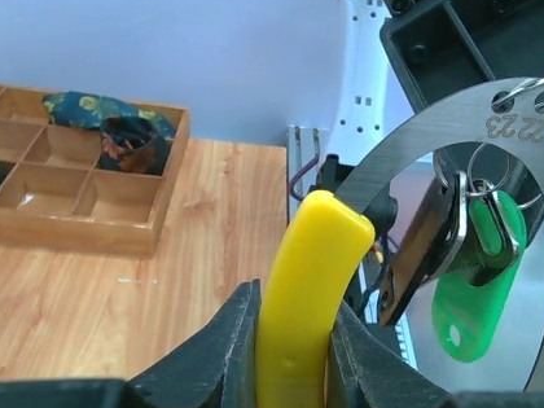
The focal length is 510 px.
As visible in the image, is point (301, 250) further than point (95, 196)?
No

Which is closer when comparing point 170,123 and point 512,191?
point 512,191

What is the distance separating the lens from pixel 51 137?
26.92 inches

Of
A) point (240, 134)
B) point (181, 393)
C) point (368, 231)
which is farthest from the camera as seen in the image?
point (240, 134)

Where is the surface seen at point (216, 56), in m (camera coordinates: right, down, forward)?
(-0.081, -0.217, 0.767)

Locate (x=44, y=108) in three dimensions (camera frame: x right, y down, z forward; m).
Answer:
(-0.294, -0.123, 0.675)

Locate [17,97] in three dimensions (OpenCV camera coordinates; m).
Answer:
(-0.359, -0.149, 0.737)

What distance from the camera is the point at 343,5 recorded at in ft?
1.724

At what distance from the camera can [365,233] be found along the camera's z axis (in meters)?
0.102

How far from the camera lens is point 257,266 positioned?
0.589 meters

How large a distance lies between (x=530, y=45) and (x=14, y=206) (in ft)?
1.939

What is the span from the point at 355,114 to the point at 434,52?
1.068 ft

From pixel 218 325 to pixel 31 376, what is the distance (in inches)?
16.51

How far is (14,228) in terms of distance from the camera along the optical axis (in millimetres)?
555

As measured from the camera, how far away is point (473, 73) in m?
0.165

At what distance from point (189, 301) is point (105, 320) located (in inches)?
3.40

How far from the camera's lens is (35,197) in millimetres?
630

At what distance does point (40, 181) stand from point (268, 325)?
58.9cm

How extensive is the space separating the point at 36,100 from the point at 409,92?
0.696 m

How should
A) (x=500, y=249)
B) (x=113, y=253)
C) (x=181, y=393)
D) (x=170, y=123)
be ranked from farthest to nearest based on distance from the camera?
(x=170, y=123)
(x=113, y=253)
(x=500, y=249)
(x=181, y=393)

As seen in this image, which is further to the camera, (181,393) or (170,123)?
(170,123)

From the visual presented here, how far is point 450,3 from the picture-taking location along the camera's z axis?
166mm

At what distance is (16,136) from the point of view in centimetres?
68.2
